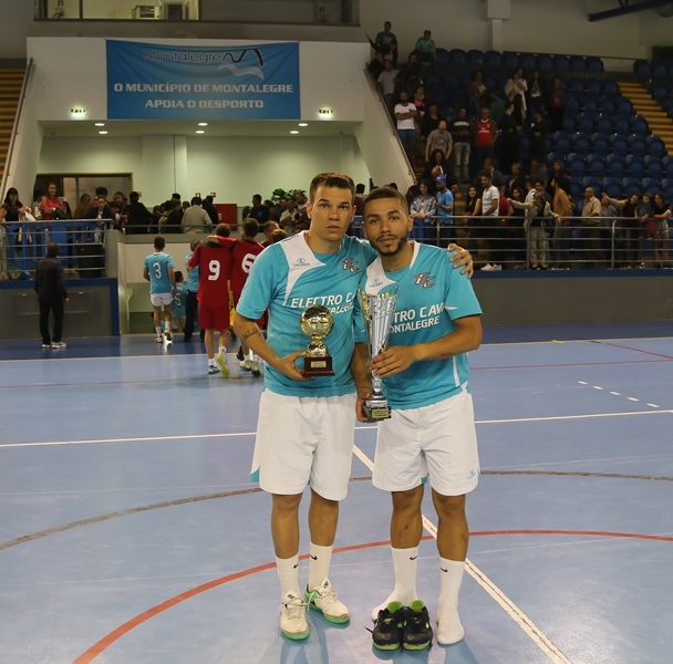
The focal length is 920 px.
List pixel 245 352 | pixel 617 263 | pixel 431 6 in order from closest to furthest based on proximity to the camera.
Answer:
1. pixel 245 352
2. pixel 617 263
3. pixel 431 6

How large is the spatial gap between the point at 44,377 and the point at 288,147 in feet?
55.0

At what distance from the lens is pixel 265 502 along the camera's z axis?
19.2 ft

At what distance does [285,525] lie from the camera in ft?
13.1

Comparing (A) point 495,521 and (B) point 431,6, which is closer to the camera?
(A) point 495,521

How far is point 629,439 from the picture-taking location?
755 centimetres

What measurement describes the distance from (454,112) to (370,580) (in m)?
19.1

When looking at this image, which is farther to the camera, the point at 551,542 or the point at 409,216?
the point at 551,542

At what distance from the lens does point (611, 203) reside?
62.5 feet

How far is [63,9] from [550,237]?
12.5m

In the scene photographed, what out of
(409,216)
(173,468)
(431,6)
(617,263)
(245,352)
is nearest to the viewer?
(409,216)

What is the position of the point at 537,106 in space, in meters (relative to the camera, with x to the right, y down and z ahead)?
(4.96, -5.56, 22.73)

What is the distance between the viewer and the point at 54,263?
49.9 ft

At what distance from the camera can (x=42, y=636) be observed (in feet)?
12.8

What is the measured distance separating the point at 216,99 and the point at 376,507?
1794 cm

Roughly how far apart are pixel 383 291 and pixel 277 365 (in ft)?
1.77

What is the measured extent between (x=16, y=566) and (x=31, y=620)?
0.78 metres

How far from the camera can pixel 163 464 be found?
695 centimetres

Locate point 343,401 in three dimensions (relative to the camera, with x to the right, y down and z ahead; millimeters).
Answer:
(31, 301, 4008)

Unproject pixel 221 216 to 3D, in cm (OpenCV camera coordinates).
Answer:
(-320, -323, 2572)

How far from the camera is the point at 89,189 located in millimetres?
26766

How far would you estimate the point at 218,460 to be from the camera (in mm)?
7031

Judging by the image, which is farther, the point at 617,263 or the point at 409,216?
the point at 617,263
